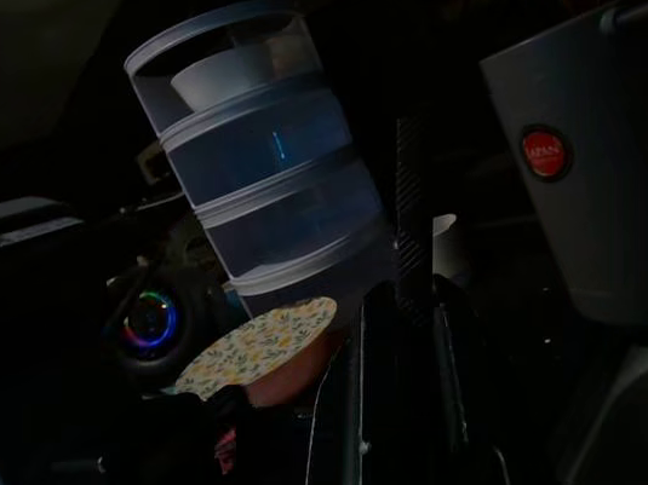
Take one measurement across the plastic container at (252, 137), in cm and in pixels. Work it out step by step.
True size ≈ 22.0 cm
Endpoints: (175, 169), (337, 103)
Size in the image = √((337 - 175)² + (169 - 103)²) = 175 px
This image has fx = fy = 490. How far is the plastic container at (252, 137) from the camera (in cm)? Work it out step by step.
Distance from the camera = focal length · true size / size in the image = 490 · 22.0 / 175 = 61.6 cm
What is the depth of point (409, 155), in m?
0.098
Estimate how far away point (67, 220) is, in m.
0.147
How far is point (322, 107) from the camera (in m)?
0.631
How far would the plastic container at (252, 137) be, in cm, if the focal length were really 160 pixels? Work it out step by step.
Distance from the camera = focal length · true size / size in the image = 160 · 22.0 / 175 = 20.1 cm
